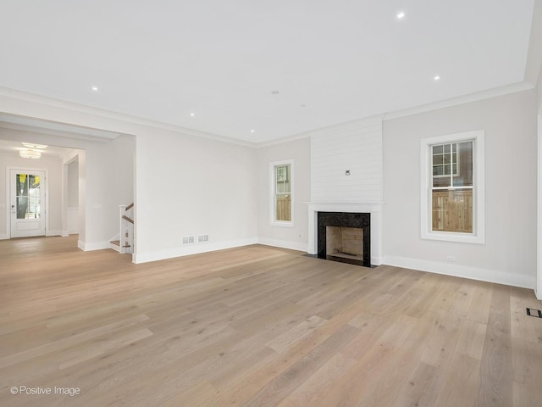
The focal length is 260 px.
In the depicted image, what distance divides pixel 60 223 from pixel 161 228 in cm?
706

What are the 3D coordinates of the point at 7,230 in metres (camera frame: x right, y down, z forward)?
(-8.91, 0.90, 8.80)

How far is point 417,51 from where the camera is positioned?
2932mm

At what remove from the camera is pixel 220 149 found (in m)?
6.78

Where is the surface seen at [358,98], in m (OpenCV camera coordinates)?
(1.44, -1.72, 4.29)

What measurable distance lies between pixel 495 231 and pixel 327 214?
2.84 m

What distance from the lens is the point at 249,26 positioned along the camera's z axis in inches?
98.7

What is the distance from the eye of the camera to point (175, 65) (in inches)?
127

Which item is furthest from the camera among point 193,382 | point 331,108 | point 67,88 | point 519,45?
point 331,108

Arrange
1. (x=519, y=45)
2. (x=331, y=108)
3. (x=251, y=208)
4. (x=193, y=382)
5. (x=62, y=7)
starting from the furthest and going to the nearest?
(x=251, y=208) → (x=331, y=108) → (x=519, y=45) → (x=62, y=7) → (x=193, y=382)

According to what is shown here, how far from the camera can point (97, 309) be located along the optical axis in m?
3.10

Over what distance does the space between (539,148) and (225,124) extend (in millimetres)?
5103

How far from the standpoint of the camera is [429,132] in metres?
4.56

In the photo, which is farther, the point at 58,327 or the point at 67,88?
the point at 67,88

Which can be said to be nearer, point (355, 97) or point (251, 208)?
point (355, 97)

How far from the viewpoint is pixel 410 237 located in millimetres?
4789

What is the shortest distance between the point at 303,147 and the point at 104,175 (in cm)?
556

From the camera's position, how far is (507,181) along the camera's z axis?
3.84m

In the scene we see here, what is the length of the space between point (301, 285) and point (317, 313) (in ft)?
3.20

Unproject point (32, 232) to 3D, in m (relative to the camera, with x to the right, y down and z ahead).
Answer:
(-8.58, 1.05, 9.38)

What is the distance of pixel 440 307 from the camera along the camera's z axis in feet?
10.2

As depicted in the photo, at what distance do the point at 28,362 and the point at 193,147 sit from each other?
4.91 metres
